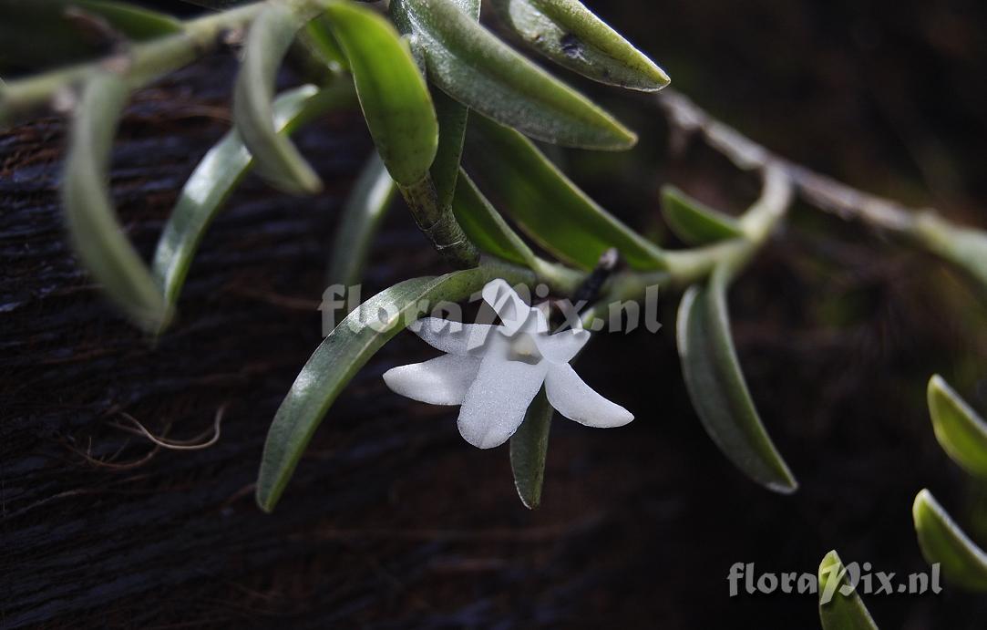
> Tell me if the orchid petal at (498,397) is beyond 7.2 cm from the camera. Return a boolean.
True
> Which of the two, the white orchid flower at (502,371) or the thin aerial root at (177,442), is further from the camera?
The thin aerial root.
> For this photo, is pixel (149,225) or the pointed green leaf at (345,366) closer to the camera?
The pointed green leaf at (345,366).
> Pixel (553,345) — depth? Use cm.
10.1 cm.
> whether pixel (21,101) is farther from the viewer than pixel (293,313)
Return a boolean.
False
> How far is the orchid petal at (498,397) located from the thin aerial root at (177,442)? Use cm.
4.1 cm.
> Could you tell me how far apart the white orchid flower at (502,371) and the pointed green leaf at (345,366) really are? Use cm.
1.4 cm.
